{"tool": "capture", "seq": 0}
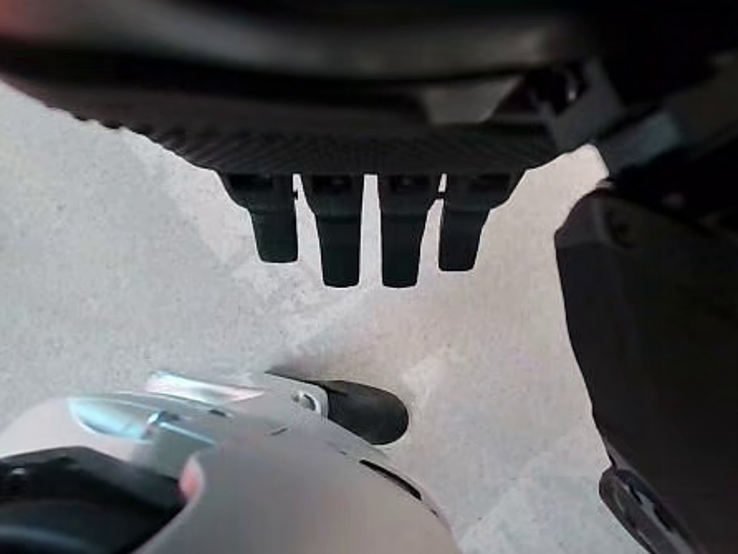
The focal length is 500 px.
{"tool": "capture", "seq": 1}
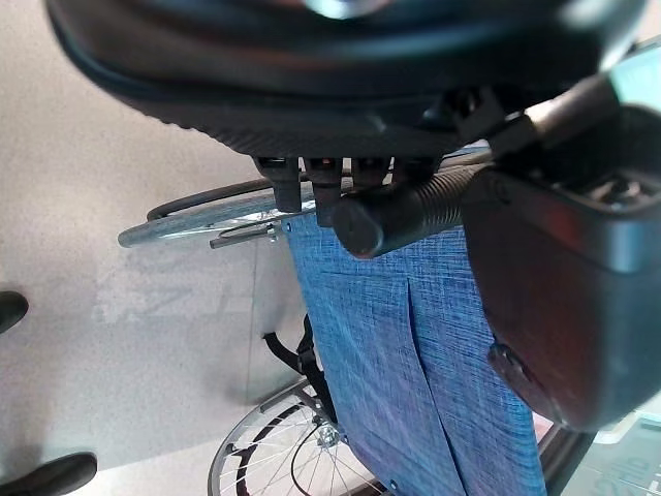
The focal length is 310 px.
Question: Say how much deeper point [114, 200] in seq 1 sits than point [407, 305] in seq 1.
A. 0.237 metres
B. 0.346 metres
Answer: B. 0.346 metres

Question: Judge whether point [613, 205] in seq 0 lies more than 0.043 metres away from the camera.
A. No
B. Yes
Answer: B. Yes

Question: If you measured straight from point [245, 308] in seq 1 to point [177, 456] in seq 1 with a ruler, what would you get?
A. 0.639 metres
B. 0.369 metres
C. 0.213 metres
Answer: B. 0.369 metres

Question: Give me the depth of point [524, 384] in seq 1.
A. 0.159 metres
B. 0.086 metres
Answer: B. 0.086 metres

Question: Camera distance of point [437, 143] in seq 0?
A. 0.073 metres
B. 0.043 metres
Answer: A. 0.073 metres

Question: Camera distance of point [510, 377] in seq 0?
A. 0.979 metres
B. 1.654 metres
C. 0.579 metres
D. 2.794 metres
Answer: C. 0.579 metres

